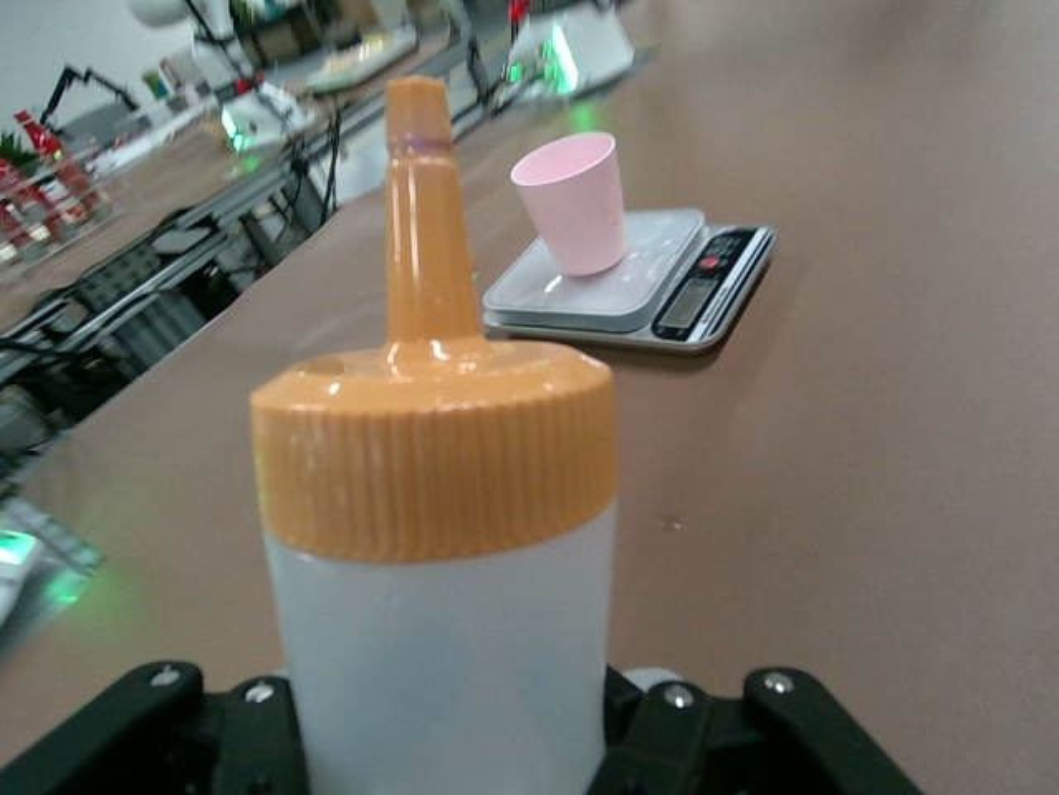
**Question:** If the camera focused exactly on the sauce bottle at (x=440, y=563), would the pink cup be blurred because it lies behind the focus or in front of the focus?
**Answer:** Behind the focus

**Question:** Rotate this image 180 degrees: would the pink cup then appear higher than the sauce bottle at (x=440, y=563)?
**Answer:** No

